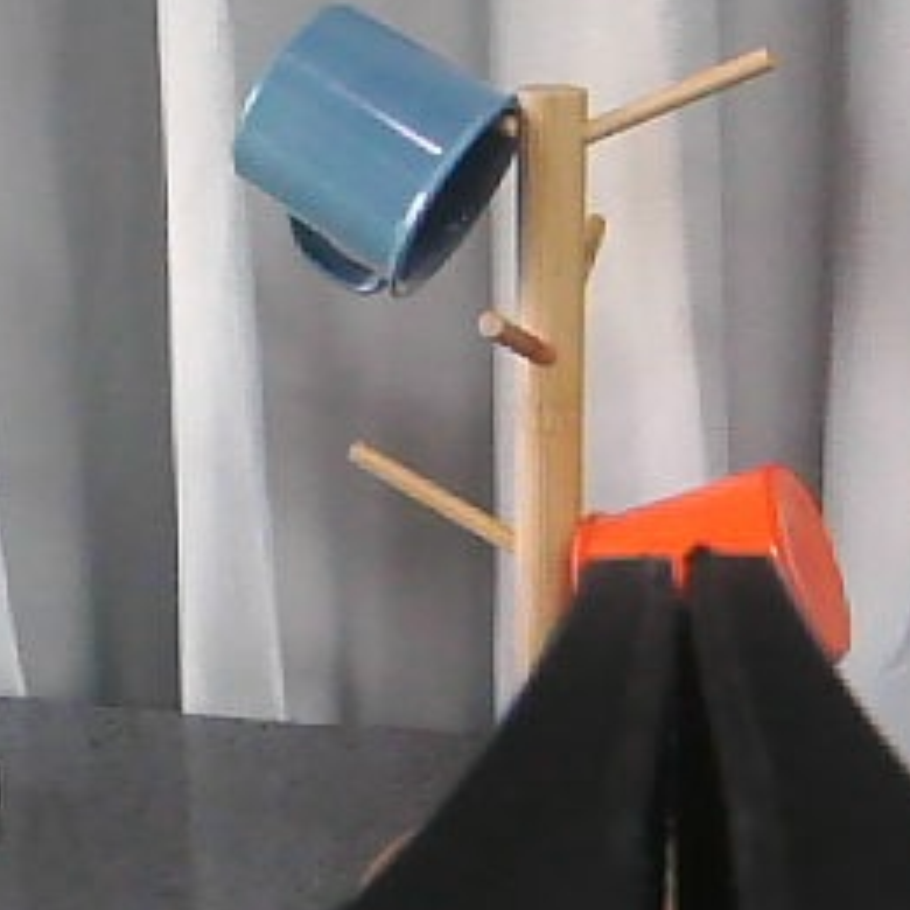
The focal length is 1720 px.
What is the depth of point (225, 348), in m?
0.698
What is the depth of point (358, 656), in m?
0.750
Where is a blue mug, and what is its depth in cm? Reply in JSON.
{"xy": [383, 145], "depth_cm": 53.7}
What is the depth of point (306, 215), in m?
0.553
